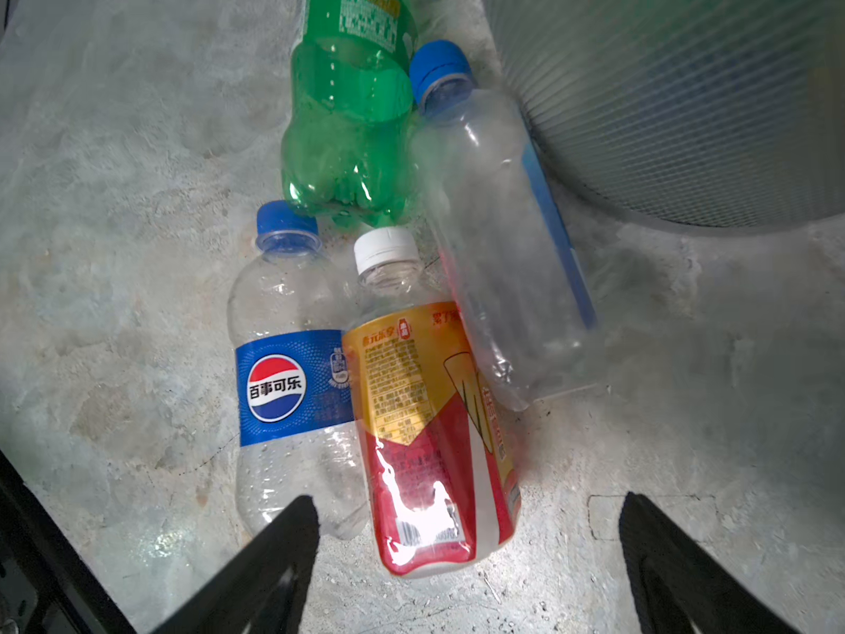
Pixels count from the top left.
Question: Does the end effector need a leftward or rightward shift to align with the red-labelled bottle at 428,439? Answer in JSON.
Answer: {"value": "left"}

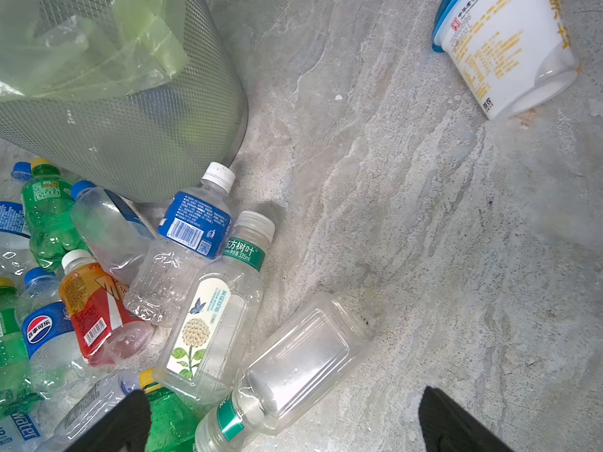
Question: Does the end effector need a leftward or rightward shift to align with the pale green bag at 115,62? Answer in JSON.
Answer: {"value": "left"}

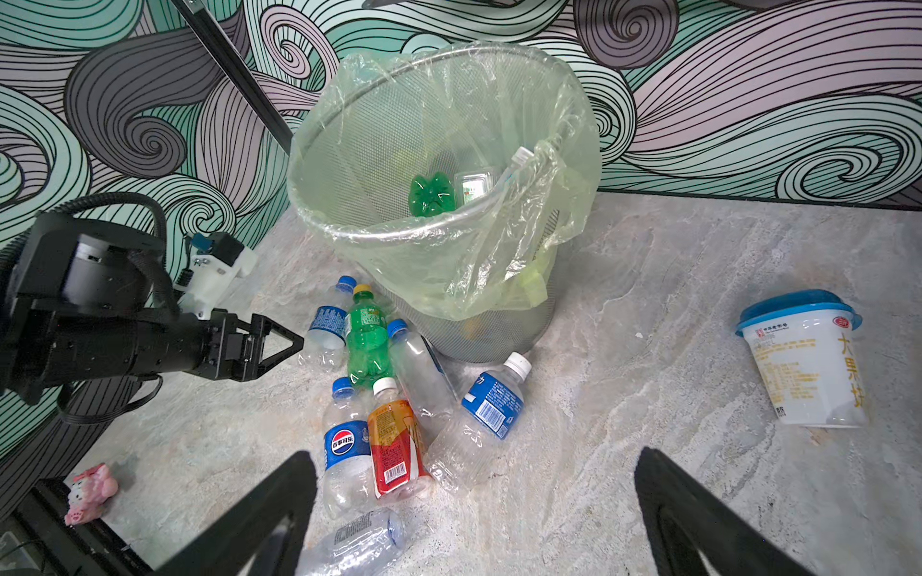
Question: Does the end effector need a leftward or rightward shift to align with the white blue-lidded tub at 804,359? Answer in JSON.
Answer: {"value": "right"}

